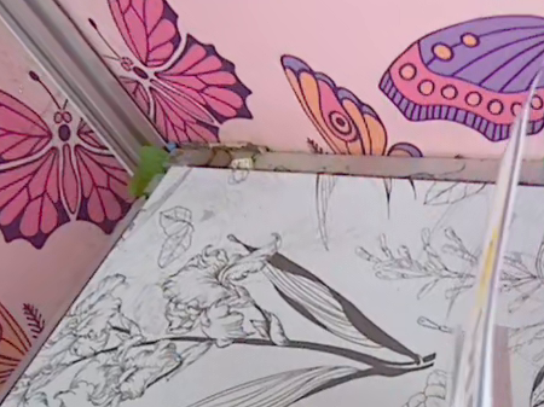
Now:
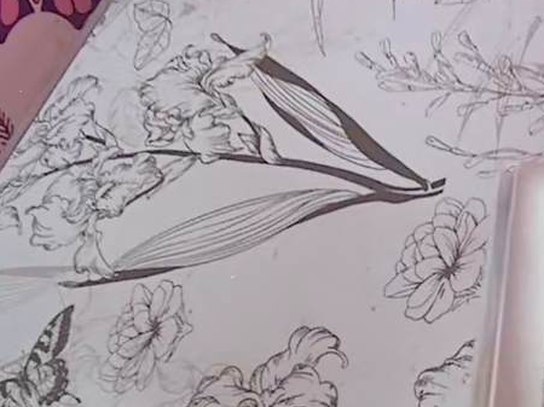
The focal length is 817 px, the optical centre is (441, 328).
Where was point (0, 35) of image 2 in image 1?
[39, 242]
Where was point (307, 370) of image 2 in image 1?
out of view
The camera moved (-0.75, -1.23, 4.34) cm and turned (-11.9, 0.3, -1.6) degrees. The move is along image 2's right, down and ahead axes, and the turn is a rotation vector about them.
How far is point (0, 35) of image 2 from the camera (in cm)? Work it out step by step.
In image 1: (39, 242)
Lens distortion: small, but non-square pixels can throw off triangulation
Depth ≈ 63.2 cm
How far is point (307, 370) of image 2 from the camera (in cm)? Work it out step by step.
In image 1: out of view, so can't triangulate
Depth ≈ 40.5 cm
